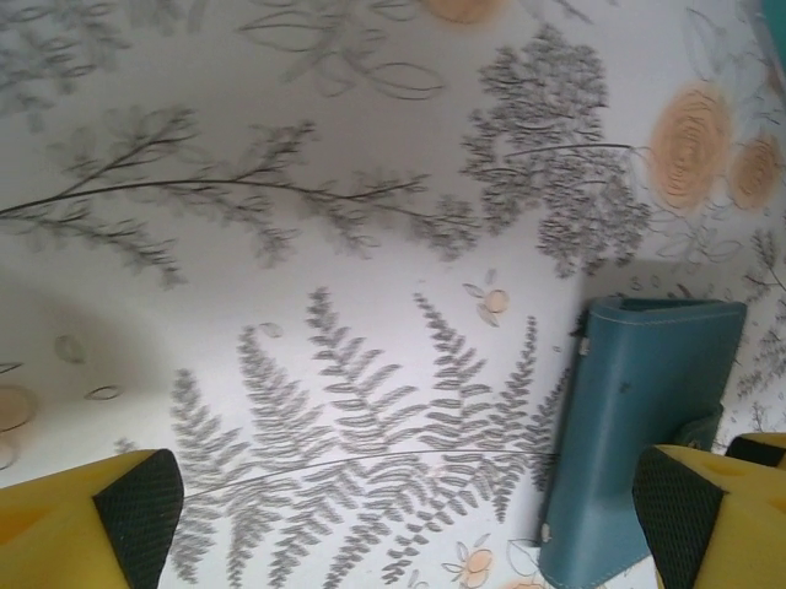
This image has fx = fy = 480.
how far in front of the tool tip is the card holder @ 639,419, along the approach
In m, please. 0.054m
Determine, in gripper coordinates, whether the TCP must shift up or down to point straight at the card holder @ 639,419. down
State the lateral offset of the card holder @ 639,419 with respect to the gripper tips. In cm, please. 7.8cm right
